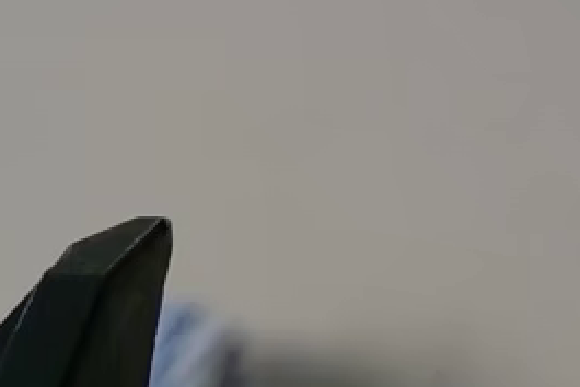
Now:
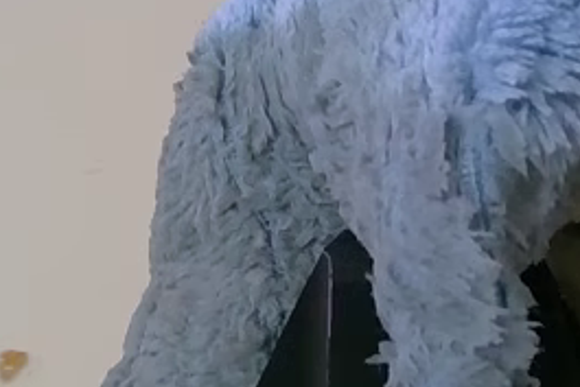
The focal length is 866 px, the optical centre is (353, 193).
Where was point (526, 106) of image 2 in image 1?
out of view
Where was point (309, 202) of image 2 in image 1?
out of view
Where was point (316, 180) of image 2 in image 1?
out of view
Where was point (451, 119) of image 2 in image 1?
out of view
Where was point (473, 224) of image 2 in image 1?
out of view
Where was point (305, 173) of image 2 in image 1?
out of view
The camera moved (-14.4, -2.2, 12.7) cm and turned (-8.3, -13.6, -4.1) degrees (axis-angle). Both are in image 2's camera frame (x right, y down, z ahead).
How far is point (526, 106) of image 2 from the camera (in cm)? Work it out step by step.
In image 1: out of view, so can't triangulate
Estimated depth ≈ 9.3 cm
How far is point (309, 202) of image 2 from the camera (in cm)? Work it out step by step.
In image 1: out of view, so can't triangulate
Estimated depth ≈ 11.8 cm
